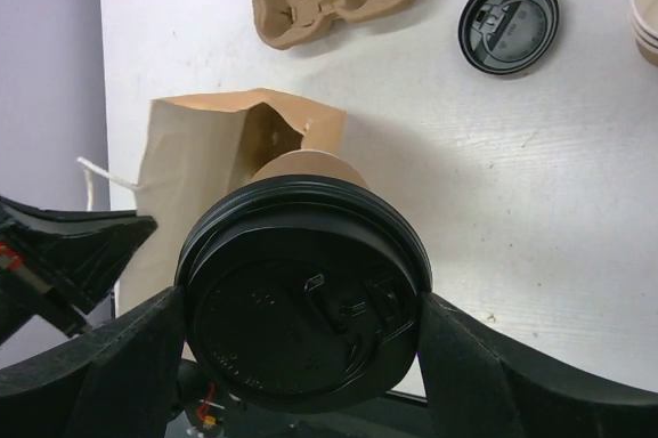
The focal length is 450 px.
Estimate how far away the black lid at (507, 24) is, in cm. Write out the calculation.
True size: about 9.1 cm
Endpoints: (460, 24), (558, 24)
Size in pixels = 558 - 460 = 98 px
Depth = focal length * true size / size in pixels = 450 * 9.1 / 98 = 41.8 cm
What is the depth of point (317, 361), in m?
0.146
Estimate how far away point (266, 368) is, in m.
0.148
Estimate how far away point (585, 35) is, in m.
0.423
